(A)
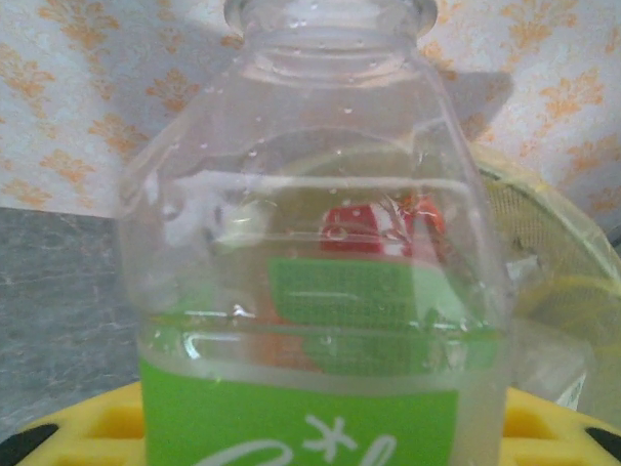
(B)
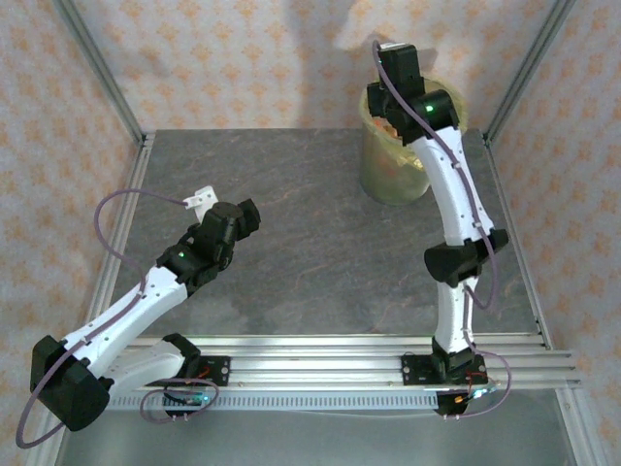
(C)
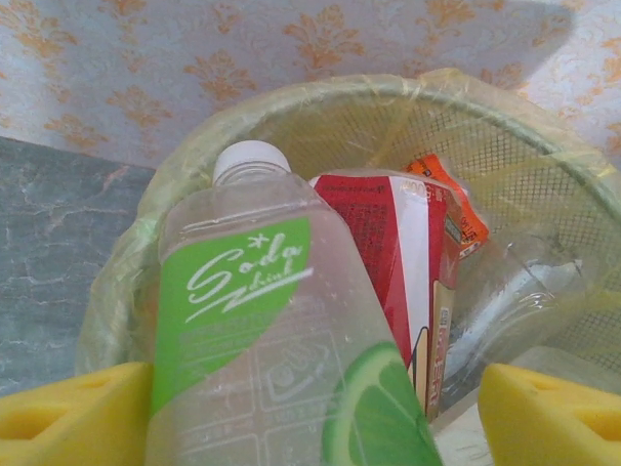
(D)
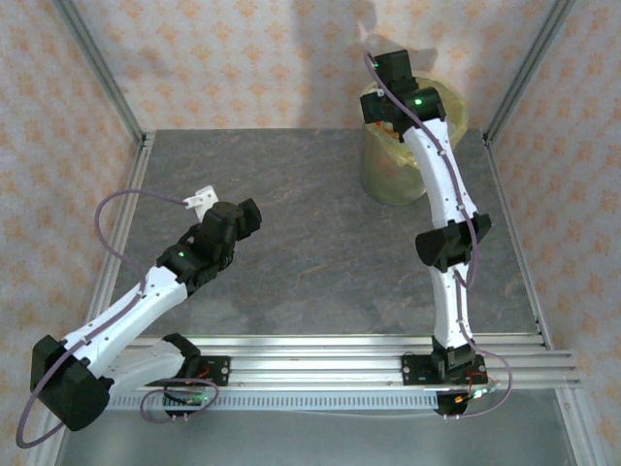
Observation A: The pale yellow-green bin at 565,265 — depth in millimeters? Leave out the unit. 276
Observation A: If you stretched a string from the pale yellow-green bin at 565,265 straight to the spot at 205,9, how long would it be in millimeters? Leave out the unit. 329
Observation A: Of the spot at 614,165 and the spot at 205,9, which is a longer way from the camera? spot at 614,165
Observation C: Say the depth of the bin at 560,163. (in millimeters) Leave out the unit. 203
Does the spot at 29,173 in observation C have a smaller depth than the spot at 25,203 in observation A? Yes.
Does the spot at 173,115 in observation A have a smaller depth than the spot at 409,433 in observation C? No.
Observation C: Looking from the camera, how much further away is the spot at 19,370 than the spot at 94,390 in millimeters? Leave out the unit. 273
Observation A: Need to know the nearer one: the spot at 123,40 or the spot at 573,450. spot at 573,450
